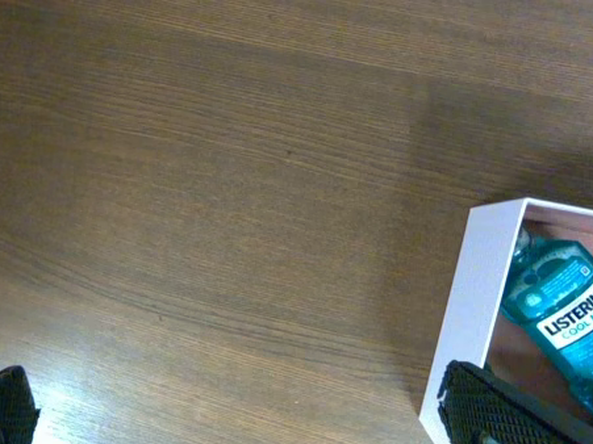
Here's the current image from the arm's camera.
Operator: Should the hand be moved left or right to match up with the blue mouthwash bottle at pixel x=564, y=304?
Robot: right
Operator: How far should I advance the hand so its fingertips are level with the blue mouthwash bottle at pixel x=564, y=304? I need it in inches.
Robot: 7.6 inches
